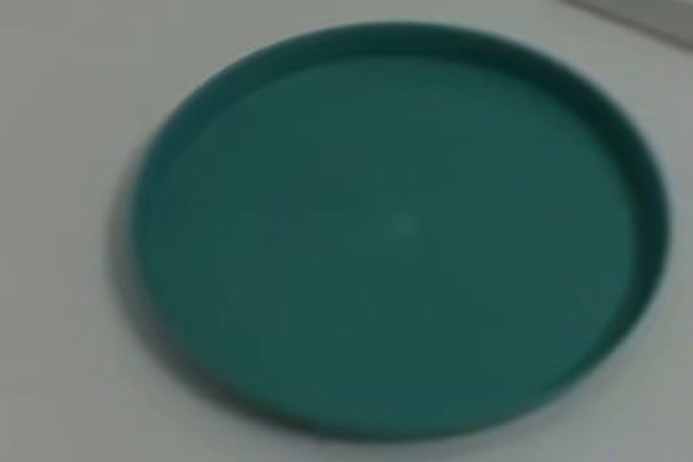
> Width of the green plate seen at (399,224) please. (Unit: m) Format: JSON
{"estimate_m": 0.226}
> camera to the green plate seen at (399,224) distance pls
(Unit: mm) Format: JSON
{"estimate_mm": 505}
